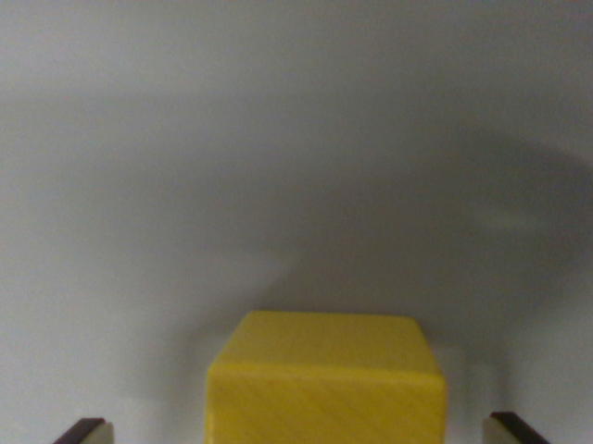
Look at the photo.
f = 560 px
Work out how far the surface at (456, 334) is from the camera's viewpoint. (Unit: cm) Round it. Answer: 14 cm
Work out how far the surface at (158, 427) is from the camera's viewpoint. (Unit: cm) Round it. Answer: 15 cm
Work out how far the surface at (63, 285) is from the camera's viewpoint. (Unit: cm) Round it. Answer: 15 cm
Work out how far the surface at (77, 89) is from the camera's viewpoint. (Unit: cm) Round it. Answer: 14 cm
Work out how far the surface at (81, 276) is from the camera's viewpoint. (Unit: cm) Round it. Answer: 15 cm
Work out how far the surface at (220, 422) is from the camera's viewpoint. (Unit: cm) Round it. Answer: 11 cm
